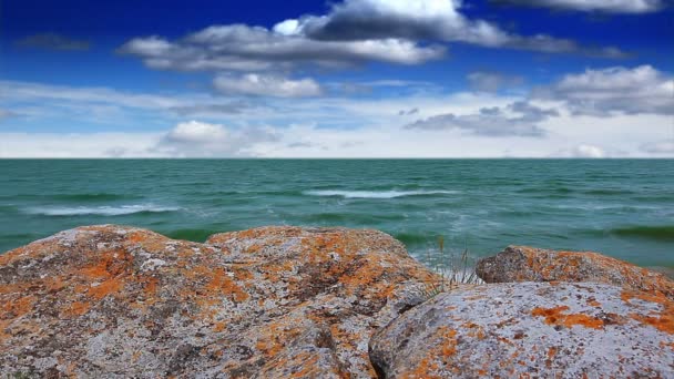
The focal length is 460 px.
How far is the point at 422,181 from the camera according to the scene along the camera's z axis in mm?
68812

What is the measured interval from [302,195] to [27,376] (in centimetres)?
4375

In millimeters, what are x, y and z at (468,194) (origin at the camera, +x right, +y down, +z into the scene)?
(13460, 511, 46625)

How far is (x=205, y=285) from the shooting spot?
14.6ft

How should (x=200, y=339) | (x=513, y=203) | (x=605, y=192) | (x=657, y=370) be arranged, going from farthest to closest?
(x=605, y=192), (x=513, y=203), (x=200, y=339), (x=657, y=370)

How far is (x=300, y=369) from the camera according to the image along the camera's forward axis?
2.84 meters

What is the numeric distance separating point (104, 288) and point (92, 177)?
274ft

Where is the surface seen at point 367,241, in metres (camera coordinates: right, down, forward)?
(0.40, 0.67, 5.91)

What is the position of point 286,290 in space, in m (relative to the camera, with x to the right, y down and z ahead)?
(-0.50, 1.01, 4.52)

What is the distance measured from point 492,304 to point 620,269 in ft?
12.1

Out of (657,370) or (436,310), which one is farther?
(436,310)

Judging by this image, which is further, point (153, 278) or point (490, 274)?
point (490, 274)

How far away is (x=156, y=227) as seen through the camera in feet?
94.1

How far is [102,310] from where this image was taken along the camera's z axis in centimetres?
412

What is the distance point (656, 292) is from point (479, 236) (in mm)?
19111

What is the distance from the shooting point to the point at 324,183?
217 ft

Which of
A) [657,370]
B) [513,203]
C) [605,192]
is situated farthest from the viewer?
[605,192]

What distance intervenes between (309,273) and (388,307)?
1.08 meters

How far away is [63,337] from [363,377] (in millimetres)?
2547

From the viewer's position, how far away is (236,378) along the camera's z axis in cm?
312

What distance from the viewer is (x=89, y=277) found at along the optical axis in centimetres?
454

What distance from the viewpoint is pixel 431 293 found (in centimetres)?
420

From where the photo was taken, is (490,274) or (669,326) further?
(490,274)
